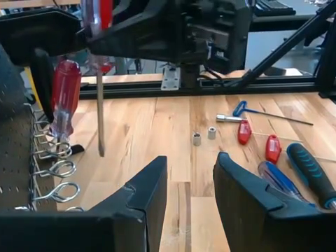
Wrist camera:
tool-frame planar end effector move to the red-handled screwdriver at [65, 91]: left 130 millimeters; up 8 millimeters
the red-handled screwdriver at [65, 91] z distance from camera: 255 millimeters
